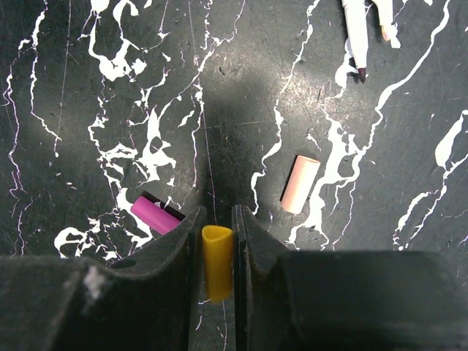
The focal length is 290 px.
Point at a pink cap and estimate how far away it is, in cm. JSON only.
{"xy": [159, 221], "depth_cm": 16.1}
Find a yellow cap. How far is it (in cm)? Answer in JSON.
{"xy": [216, 237], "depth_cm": 12.1}
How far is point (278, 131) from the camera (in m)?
0.155
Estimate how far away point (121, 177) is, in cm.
16.5
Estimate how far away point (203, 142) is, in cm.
15.8
